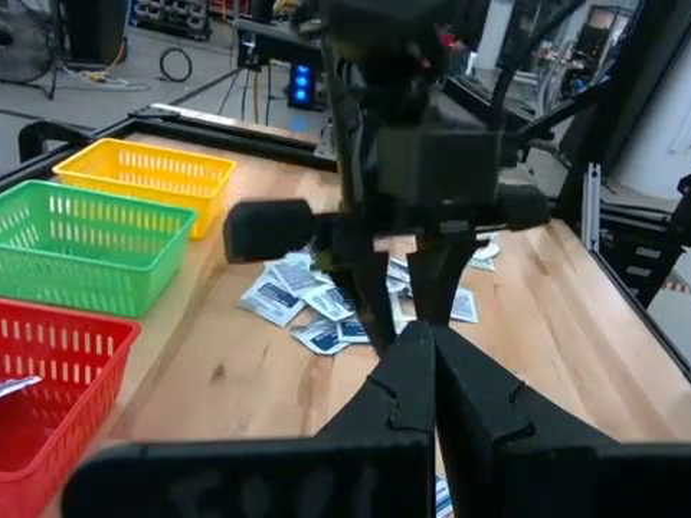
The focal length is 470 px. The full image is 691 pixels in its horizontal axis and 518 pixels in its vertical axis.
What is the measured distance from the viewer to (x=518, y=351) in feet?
1.248

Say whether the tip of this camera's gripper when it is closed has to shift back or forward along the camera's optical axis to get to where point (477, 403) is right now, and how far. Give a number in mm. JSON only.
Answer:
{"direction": "back", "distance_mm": 40}

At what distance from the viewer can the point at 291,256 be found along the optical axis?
44.1cm

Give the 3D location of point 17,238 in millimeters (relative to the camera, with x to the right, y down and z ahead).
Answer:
(-270, -17, 414)

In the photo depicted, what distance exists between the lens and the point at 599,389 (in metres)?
0.356

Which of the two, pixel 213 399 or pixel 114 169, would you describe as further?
pixel 114 169

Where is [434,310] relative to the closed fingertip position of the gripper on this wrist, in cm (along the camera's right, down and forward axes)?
(2.7, 0.8, 14.5)

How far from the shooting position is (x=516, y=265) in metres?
0.496

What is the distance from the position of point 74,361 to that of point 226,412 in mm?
98

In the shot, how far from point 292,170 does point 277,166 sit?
21mm

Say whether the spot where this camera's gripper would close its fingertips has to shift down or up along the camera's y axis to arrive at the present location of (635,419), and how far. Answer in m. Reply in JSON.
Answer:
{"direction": "down", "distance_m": 0.104}

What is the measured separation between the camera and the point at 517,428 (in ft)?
0.194

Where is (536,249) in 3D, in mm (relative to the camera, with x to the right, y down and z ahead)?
(226, -11, 531)

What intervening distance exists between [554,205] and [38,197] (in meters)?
0.606

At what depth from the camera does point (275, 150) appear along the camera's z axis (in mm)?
646

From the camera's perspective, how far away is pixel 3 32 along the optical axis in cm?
237.9

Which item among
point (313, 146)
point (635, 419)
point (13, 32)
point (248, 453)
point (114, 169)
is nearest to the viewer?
point (248, 453)

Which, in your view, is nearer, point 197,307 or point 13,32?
point 197,307

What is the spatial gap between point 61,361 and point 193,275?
0.393 feet

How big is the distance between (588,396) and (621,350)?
8.4cm

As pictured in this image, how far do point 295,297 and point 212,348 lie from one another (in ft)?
0.277

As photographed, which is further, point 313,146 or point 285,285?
point 313,146

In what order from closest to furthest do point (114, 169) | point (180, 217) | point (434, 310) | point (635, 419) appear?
1. point (434, 310)
2. point (635, 419)
3. point (180, 217)
4. point (114, 169)

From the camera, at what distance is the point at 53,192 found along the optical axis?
1.428ft

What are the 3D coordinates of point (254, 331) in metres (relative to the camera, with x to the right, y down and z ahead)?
(-0.067, 0.055, 0.358)

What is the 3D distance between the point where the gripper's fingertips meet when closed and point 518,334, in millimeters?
325

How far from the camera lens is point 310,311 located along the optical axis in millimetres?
385
